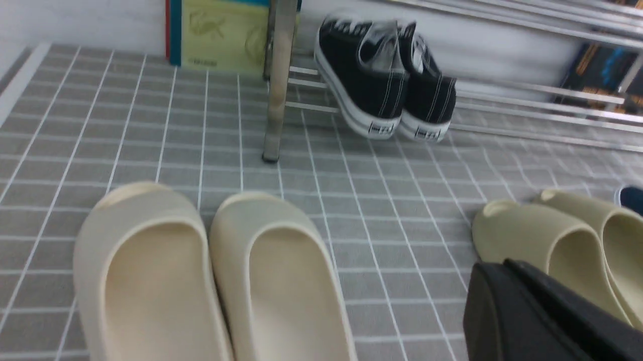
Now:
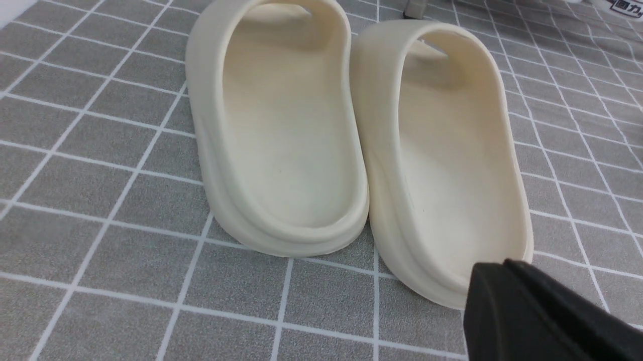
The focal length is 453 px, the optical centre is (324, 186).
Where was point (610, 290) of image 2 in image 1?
out of view
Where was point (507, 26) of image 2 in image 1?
[351, 142]
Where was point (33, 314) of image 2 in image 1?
out of view
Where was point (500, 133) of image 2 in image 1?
[331, 292]
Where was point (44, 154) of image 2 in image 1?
out of view
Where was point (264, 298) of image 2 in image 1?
out of view
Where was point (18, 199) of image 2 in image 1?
out of view
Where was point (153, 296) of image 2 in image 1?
out of view
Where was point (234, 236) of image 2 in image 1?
out of view
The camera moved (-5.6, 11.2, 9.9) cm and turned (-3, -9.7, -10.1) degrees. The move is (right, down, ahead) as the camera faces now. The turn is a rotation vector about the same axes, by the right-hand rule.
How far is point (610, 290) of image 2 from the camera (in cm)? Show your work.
In image 1: out of view, so can't triangulate
Depth by eye ≈ 27.9 cm
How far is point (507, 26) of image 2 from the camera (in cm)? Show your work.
In image 1: (351, 142)
Lens distortion: small
With the camera's turn undone = (351, 142) rotated by (3, 9.7, 10.1) degrees = (439, 129)
Shift in y = 129 - 26 = 103 px
Pixels from centre = 129 - 186 = -57 px
Depth = (focal length * move down - pixels from centre * move ahead) / shift = (453 * 11.2 - (-57) * 9.9) / 103 = (5073.6 - (-564.3)) / 103 = 5637.9 / 103 = 54.7 cm
